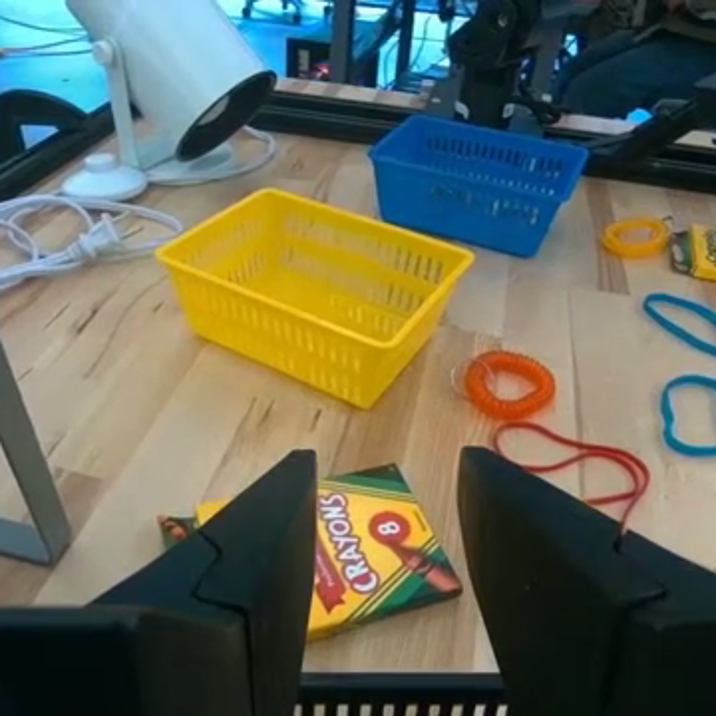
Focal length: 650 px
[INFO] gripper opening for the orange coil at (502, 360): 5.2 cm.
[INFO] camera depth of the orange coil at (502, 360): 38.7 cm.
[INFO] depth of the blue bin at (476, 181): 46.6 cm.
